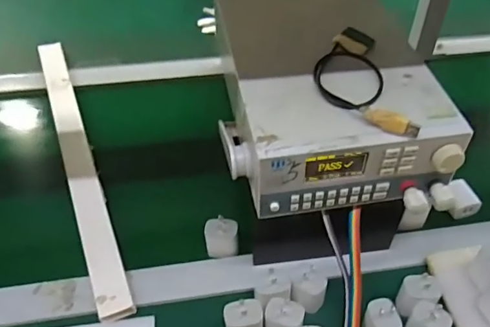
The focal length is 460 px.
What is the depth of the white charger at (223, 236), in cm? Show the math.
Edge pixels: (220, 215), (220, 258)
True size: about 5.6 cm
Size in pixels = 258 - 215 = 43 px
Depth = focal length * true size / size in pixels = 460 * 5.6 / 43 = 59.9 cm
